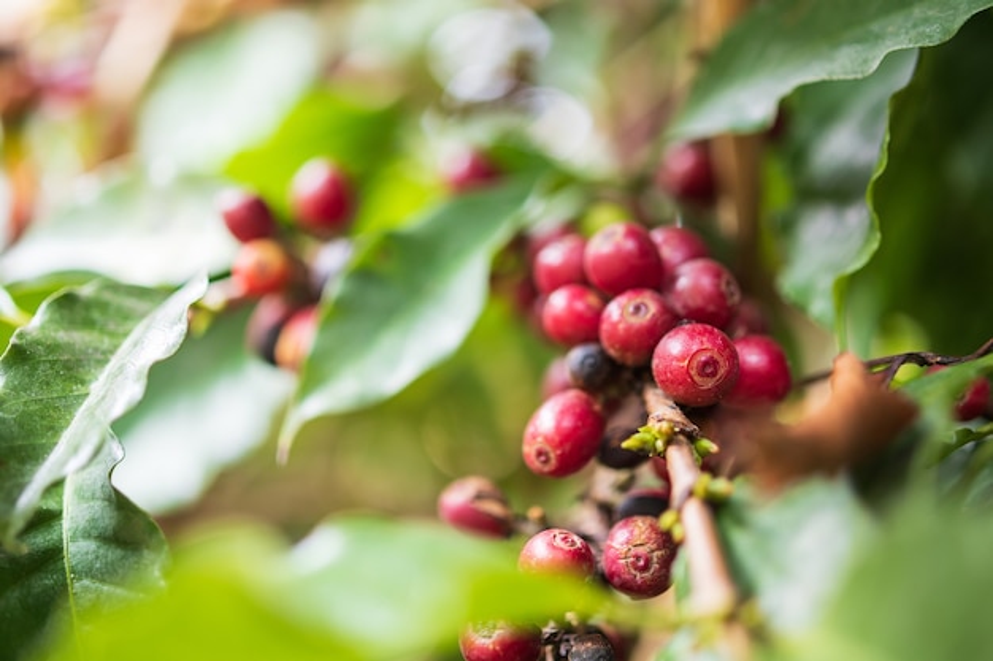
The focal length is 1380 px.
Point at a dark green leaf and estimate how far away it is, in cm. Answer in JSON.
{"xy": [835, 183], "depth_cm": 26.0}
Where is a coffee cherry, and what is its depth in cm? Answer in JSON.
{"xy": [562, 435], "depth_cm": 21.5}
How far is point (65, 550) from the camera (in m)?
0.206
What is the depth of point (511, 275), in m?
0.290
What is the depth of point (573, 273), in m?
0.240
